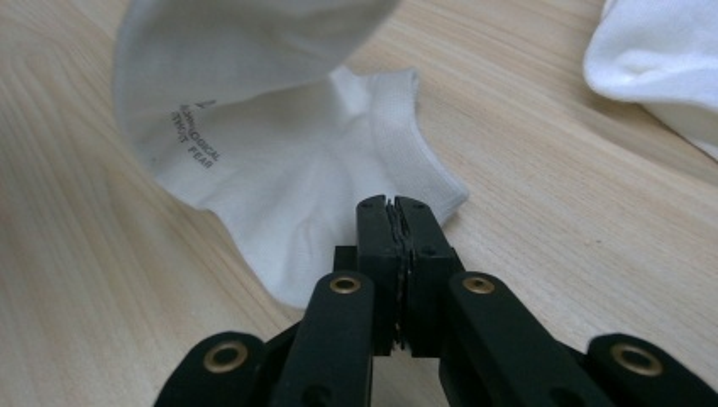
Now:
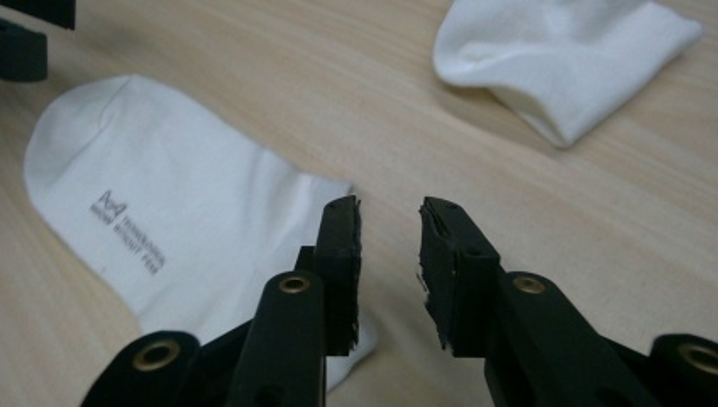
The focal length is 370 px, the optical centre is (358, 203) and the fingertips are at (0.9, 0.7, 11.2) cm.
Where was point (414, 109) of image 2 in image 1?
[551, 125]
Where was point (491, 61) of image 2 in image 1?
[658, 75]
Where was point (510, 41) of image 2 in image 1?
[682, 52]
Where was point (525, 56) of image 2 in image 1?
[705, 71]
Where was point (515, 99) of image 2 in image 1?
[690, 120]
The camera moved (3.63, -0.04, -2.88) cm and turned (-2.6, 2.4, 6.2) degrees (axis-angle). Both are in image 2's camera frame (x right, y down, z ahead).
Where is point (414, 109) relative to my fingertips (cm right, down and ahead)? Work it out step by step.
Match in image 1: (551, 125)
Lens distortion: small
Without the rotation = (551, 125) rotated by (2.6, -2.4, -6.2) degrees = (524, 90)
Parallax in x = 524 − 414 = 110 px
Pixels from centre = 524 − 358 = 166 px
Depth = (focal length × move right − pixels from centre × move ahead) ÷ parallax = (370 × 3.63 − 166 × (-2.88)) ÷ 110 = (1343.1 − (-478.08)) ÷ 110 = 1821.18 ÷ 110 = 16.6 cm
Right of the camera = (x − centre x) × depth ÷ focal length = (414 − 358) × 16.6 ÷ 370 = 2.5 cm
Down from the camera = (y − centre y) × depth ÷ focal length = (109 − 203) × 16.6 ÷ 370 = -4.2 cm
Offset = (right, down, depth) − fingertips = (2.5, -4.2, 16.6) − (0.9, 0.7, 11.2) = (1.6, -4.9, 5.4) cm
Between the fingers? no
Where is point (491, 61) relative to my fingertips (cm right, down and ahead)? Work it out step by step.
Match in image 1: (658, 75)
Lens distortion: small
Without the rotation = (658, 75) rotated by (2.6, -2.4, -6.2) degrees = (622, 30)
Parallax in x = 622 − 491 = 131 px
Pixels from centre = 622 − 358 = 264 px
Depth = (focal length × move right − pixels from centre × move ahead) ÷ parallax = (370 × 3.63 − 264 × (-2.88)) ÷ 131 = (1343.1 − (-760.32)) ÷ 131 = 2103.42 ÷ 131 = 16.1 cm
Right of the camera = (x − centre x) × depth ÷ focal length = (491 − 358) × 16.1 ÷ 370 = 5.8 cm
Down from the camera = (y − centre y) × depth ÷ focal length = (61 − 203) × 16.1 ÷ 370 = -6.2 cm
Offset = (right, down, depth) − fingertips = (5.8, -6.2, 16.1) − (0.9, 0.7, 11.2) = (4.9, -6.9, 4.9) cm
Between the fingers? no
